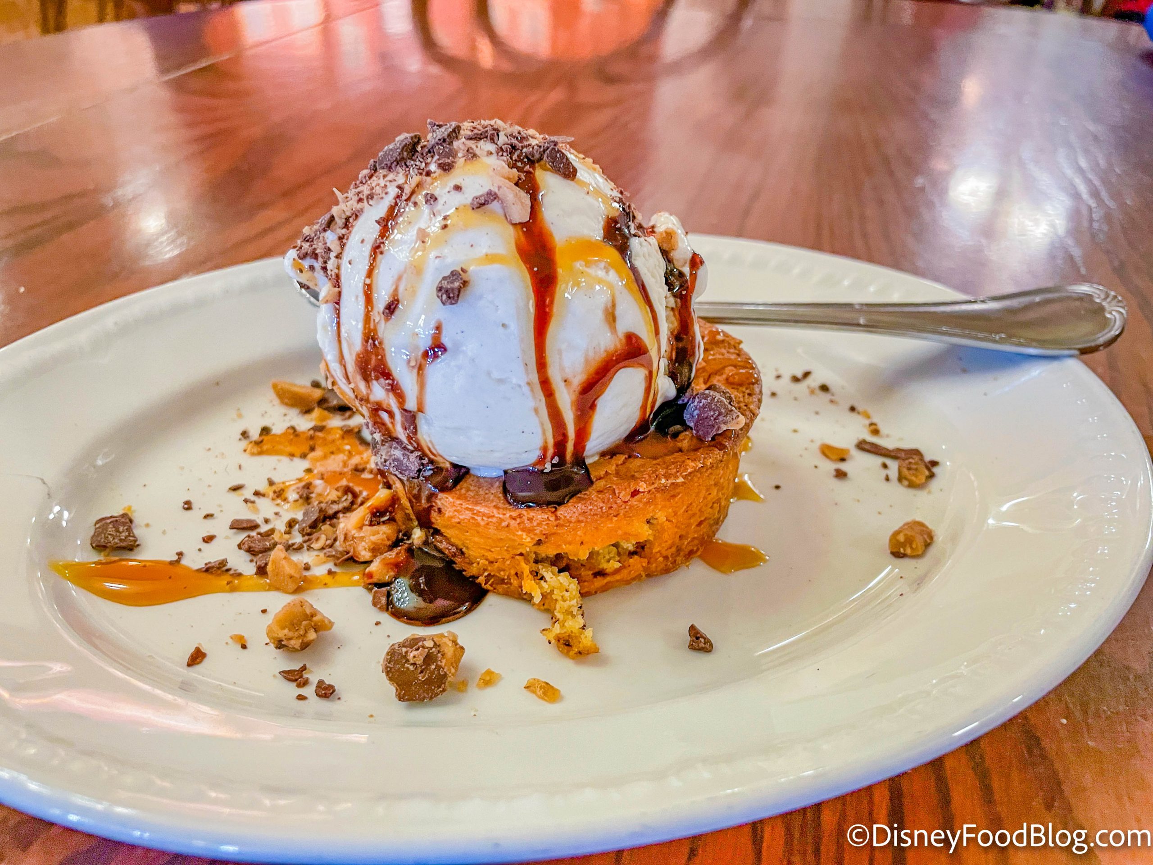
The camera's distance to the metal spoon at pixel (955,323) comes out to twenty-two centimetres.
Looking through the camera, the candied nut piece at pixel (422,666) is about sixteen centimetres away.
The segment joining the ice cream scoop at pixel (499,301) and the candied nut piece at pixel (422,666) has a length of six centimetres.
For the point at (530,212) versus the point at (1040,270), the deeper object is the point at (1040,270).
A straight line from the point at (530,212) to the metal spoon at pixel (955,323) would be ten centimetres long.
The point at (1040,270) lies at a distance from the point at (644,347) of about fifteen centimetres.
